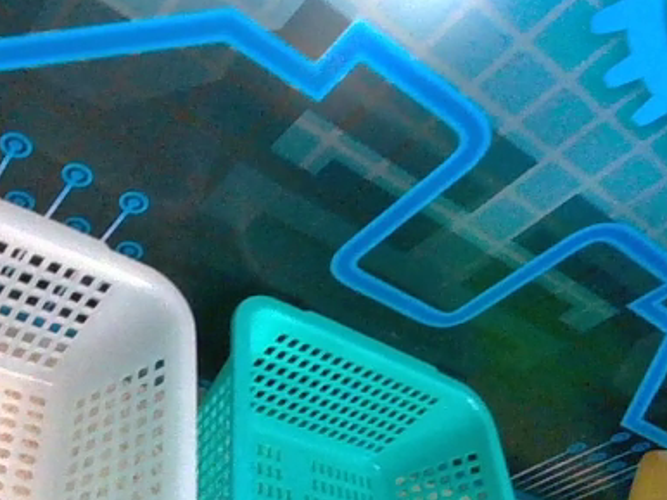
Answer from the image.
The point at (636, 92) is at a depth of 0.37m.
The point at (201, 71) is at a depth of 0.34m.
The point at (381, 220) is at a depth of 0.43m.
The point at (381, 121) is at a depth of 0.37m.
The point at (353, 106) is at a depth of 0.36m.
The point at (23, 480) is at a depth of 0.38m.
